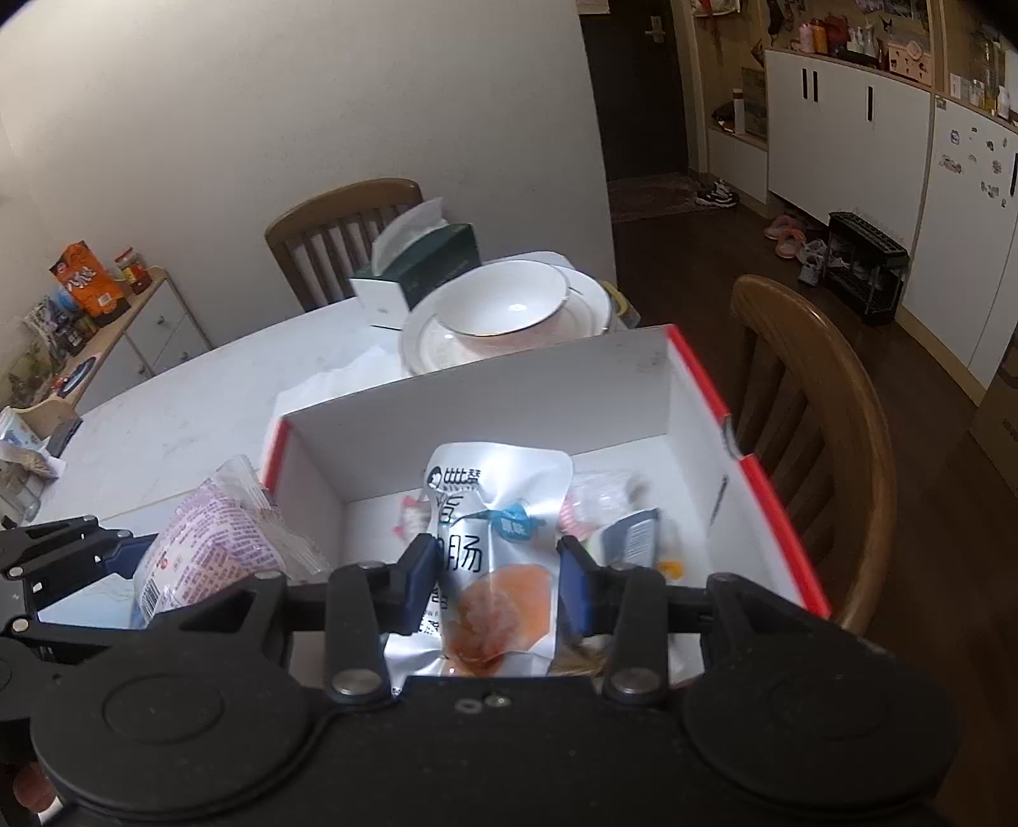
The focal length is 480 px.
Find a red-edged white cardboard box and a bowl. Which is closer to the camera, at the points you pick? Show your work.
Red-edged white cardboard box: at (630, 400), depth: about 33.2 cm
Bowl: at (503, 297), depth: about 42.2 cm
Depths: 33.2 < 42.2
Closer to the camera: red-edged white cardboard box
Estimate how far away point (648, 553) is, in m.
0.23
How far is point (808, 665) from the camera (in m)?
0.05
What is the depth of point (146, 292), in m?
1.01
